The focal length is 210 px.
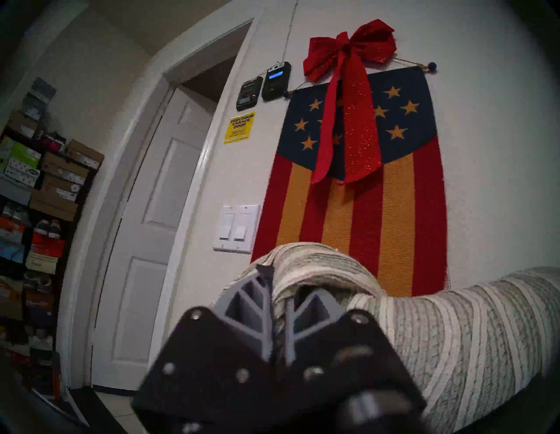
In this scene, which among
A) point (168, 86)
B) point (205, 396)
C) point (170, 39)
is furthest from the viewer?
point (170, 39)

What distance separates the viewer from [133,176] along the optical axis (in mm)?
1189

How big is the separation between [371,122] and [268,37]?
2.265 ft

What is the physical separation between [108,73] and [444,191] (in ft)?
7.685

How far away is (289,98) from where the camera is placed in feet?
1.879

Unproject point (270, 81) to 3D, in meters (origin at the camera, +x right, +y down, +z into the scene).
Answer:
(-0.022, -0.408, 0.614)

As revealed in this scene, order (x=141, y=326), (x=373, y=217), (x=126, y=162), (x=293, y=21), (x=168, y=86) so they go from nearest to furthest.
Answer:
(x=373, y=217), (x=293, y=21), (x=141, y=326), (x=126, y=162), (x=168, y=86)

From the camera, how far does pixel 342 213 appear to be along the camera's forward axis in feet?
1.266

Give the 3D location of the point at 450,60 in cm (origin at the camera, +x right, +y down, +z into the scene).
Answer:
(39.0, -35.2, 37.7)

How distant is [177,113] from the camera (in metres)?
1.360

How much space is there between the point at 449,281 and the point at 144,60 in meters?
2.629

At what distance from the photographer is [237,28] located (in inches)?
38.15

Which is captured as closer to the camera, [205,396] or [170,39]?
[205,396]

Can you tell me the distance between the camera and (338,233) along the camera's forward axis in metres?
0.378

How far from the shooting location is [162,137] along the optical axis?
4.217 feet

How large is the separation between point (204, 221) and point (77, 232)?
1.167 meters

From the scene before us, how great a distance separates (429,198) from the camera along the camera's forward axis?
0.323m

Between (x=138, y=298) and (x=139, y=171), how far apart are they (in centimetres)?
73.1

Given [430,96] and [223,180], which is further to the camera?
[223,180]

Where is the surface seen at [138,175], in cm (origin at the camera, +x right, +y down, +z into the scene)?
(-82.2, -23.5, 117.7)

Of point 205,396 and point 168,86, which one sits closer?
point 205,396

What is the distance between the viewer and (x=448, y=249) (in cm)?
29.5
